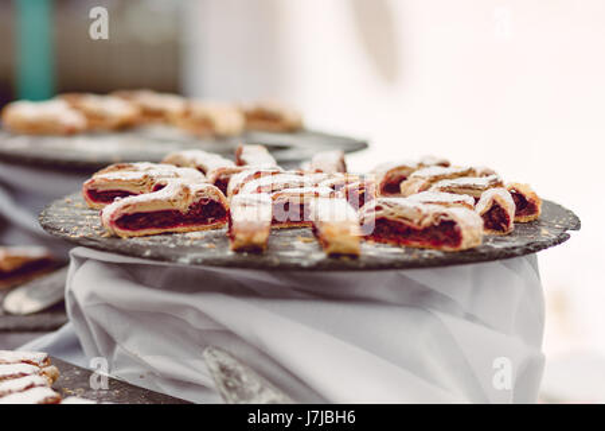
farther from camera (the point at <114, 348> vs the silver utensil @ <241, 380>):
point at <114, 348>
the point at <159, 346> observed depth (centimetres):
79.4
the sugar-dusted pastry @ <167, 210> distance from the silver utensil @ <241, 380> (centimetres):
14.0
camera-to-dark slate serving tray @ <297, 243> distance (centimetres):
75.0
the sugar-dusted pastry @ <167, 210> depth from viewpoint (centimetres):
78.7
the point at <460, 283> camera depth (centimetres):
76.8
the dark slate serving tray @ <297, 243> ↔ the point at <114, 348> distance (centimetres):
18.2
